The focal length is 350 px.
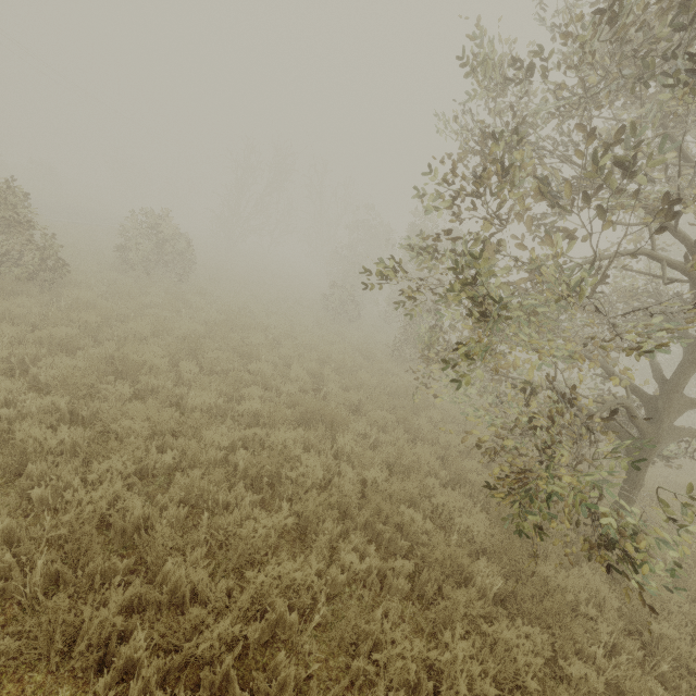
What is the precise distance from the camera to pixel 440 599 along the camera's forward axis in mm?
4039

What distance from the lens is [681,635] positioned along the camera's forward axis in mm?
4371

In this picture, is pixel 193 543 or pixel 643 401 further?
pixel 643 401

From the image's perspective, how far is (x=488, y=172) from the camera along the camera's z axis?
3730mm

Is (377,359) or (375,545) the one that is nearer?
(375,545)

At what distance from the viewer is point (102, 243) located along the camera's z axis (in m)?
18.5

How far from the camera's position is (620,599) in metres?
4.93

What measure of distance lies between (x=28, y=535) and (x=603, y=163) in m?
6.96

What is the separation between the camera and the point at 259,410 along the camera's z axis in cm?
677

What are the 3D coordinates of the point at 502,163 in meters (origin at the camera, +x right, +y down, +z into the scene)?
(1.64, -1.95, 3.69)

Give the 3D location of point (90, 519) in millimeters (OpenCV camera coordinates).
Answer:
(-2660, 1772, 3600)

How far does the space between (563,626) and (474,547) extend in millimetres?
1358

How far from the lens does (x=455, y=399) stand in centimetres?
650

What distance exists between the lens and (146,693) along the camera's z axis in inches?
104

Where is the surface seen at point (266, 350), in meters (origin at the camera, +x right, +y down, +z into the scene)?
(-2.32, 0.08, 9.96)

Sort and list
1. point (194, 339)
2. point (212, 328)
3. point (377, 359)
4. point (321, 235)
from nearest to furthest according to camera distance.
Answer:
point (194, 339)
point (212, 328)
point (377, 359)
point (321, 235)

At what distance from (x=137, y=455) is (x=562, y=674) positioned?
17.9ft

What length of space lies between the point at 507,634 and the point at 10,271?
12803 mm

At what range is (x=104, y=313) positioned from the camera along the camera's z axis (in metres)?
8.47

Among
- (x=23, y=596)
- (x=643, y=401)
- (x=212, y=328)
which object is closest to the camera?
(x=23, y=596)

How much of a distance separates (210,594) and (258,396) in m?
4.71

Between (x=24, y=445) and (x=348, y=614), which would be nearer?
(x=348, y=614)

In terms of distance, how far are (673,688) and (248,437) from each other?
21.4 ft
